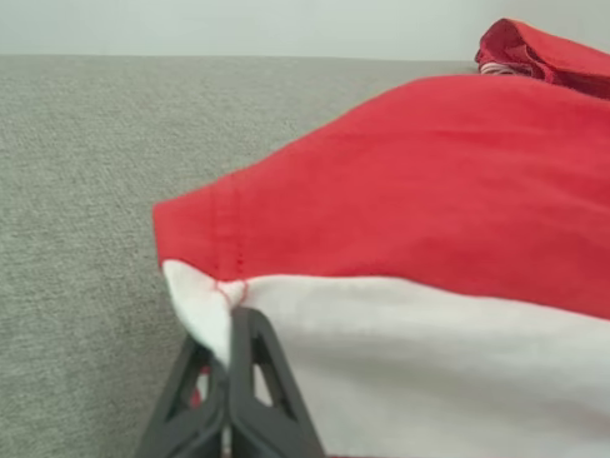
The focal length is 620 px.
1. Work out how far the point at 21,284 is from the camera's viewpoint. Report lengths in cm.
16.0
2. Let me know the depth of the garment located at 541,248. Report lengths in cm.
13.7
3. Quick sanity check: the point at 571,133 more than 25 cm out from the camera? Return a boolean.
false
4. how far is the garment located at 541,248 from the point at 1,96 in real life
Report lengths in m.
0.224
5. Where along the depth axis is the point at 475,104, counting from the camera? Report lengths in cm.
16.8
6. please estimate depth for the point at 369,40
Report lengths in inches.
25.4
